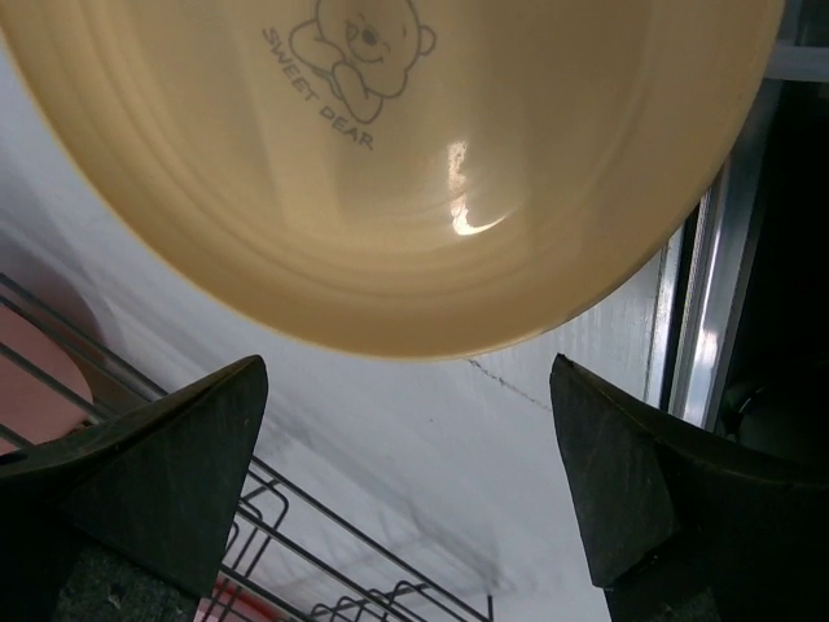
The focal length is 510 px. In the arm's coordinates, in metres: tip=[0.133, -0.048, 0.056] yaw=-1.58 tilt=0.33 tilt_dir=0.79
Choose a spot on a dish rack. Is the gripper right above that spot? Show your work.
Dish rack: at (412, 596)
Going straight down, the gripper lands at: (437, 295)
Offset right in the image ≈ -0.017 m
Offset up in the image ≈ -0.262 m
Image right, in the arm's axes = (cos(yaw), sin(yaw)) = (cos(-1.58), sin(-1.58)) = (-0.009, -1.000)
Image up, in the arm's axes = (-sin(yaw), cos(yaw)) = (1.000, -0.009)
Move = offset right × image right + offset up × image up = -0.017 × (-0.009, -1.000) + (-0.262) × (1.000, -0.009) = (-0.262, 0.019) m
Goal = tip + move = (0.133, -0.048) + (-0.262, 0.019) = (-0.129, -0.029) m
Length of the move = √((-0.262)² + 0.019²) = 0.263 m
Lined up (within 0.02 m)? 0.263 ≥ 0.02, so no
